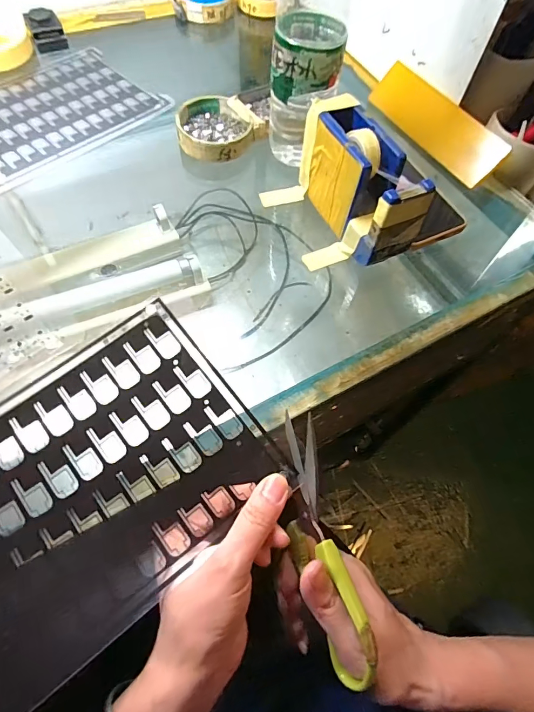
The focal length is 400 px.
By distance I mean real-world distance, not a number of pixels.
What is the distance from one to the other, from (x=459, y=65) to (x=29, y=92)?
48.8 cm

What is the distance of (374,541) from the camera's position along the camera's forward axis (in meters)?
0.984

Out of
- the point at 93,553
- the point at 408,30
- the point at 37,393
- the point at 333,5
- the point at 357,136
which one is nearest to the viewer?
the point at 93,553

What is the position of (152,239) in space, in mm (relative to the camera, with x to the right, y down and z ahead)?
(-154, -157, 545)

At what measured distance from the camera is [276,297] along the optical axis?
56.5 centimetres

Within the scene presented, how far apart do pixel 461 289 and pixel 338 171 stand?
0.329 m

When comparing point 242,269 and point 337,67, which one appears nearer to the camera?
point 337,67

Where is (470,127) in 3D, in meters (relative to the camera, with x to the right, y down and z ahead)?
(0.224, -0.250, 0.438)

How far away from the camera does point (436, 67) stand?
45.8cm

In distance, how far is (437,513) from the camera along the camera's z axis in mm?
1028

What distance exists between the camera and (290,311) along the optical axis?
0.554m

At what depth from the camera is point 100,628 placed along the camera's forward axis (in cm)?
20.5

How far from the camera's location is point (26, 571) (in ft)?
0.724

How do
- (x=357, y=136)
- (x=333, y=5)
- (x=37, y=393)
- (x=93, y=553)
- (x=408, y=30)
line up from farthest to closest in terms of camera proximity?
1. (x=333, y=5)
2. (x=408, y=30)
3. (x=357, y=136)
4. (x=37, y=393)
5. (x=93, y=553)

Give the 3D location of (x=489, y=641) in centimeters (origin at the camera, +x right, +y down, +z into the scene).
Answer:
(14.8, 18.9, 25.5)

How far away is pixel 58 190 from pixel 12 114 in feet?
0.381

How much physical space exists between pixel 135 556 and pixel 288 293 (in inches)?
16.24

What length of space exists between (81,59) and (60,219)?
203 millimetres

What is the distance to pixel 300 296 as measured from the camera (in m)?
0.567

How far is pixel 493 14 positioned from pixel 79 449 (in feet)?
1.714

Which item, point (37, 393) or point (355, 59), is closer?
point (37, 393)

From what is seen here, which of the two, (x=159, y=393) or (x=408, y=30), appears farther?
(x=408, y=30)

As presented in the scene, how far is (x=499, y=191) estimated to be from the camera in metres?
0.450
